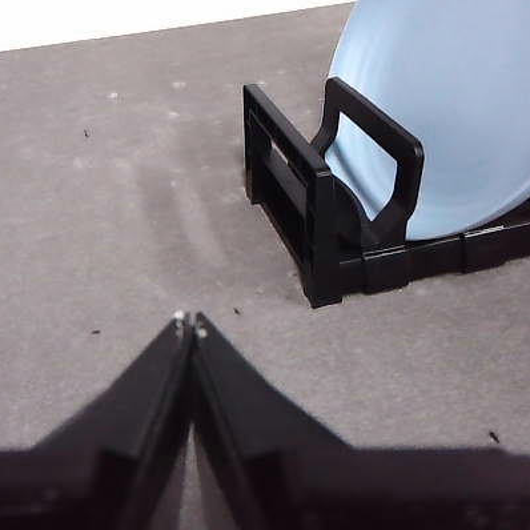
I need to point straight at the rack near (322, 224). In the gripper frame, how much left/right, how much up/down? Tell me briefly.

It's 6.3 cm to the right and 3.4 cm down.

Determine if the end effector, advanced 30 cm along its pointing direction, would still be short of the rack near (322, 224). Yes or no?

no

